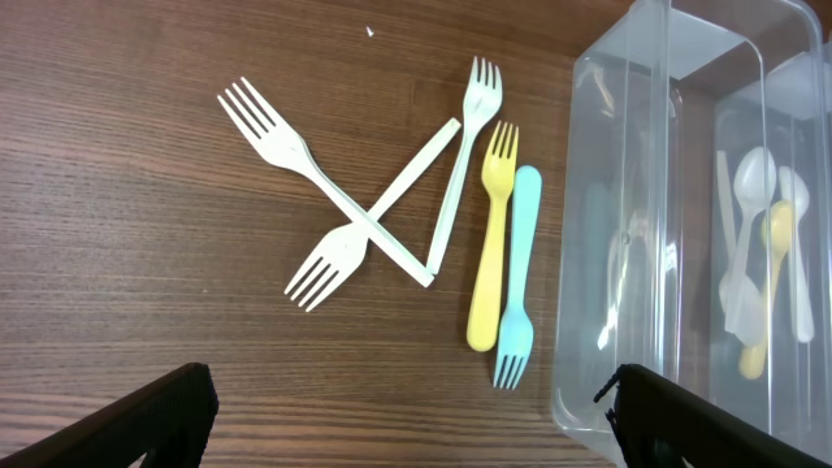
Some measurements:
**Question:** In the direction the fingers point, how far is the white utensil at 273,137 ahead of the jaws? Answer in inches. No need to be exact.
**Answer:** roughly 8 in

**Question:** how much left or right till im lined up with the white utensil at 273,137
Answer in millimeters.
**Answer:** 88 mm to the left

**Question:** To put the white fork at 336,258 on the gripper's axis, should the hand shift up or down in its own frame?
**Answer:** down

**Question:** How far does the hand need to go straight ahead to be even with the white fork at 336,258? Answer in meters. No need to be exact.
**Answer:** roughly 0.15 m

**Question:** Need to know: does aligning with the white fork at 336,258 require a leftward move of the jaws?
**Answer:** yes

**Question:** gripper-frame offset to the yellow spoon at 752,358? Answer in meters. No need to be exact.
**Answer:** 0.27 m to the right; 0.17 m down; 0.19 m forward

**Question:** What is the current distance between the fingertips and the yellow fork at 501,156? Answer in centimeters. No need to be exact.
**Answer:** roughly 24 cm

